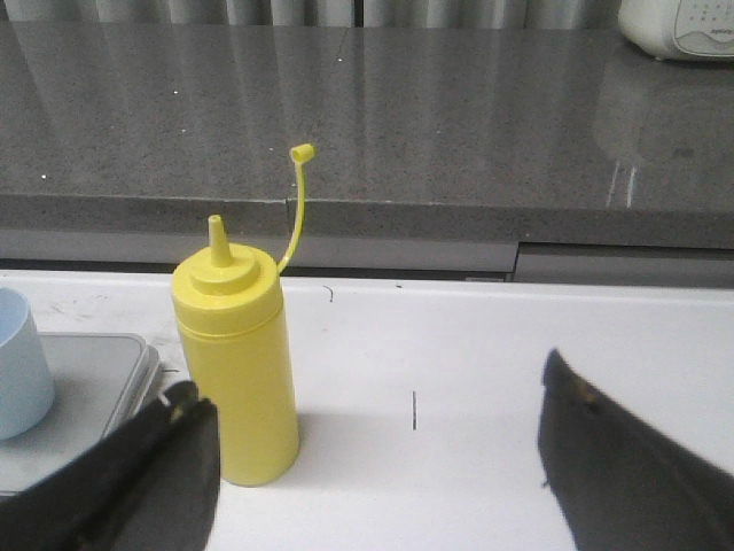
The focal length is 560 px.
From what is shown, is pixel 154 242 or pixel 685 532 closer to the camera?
pixel 685 532

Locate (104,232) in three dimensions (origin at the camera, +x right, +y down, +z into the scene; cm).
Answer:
(-25.5, -3.0, 56.2)

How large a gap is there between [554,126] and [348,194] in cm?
28.6

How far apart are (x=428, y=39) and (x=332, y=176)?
515 mm

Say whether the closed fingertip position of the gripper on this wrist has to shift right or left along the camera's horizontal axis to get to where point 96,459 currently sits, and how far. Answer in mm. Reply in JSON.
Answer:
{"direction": "left", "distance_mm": 41}

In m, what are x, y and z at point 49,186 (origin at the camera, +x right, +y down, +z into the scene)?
(-0.302, -0.073, 0.550)

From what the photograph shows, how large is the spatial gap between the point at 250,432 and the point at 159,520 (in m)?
0.281

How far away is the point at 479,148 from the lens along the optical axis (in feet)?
2.020

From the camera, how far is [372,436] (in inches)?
16.82

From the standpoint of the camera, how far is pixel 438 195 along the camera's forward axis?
53.2cm

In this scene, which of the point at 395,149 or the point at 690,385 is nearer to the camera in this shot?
the point at 690,385

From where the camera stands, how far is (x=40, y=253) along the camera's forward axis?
592mm

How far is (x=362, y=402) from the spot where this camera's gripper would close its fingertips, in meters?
0.347

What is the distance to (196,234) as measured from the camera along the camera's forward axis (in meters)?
0.554

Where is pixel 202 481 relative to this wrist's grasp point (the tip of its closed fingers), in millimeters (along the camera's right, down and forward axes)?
(-33, 9, -9)

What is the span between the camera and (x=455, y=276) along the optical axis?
585 mm

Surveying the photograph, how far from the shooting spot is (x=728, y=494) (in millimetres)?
70

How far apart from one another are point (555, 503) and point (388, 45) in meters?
0.767

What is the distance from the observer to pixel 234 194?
535 millimetres

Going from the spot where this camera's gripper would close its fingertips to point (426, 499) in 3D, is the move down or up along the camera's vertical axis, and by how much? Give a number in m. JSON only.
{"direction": "down", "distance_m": 0.129}

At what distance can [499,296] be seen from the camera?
559mm

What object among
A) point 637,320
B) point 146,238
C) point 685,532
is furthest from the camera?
point 146,238

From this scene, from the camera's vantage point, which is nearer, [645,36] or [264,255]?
[264,255]

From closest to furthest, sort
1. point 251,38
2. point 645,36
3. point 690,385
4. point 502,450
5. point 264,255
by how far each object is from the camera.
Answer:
point 264,255 < point 502,450 < point 690,385 < point 645,36 < point 251,38

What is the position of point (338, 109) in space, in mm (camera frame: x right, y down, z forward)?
(-31, -191, 710)

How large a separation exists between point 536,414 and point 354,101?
459mm

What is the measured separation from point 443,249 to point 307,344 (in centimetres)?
16.5
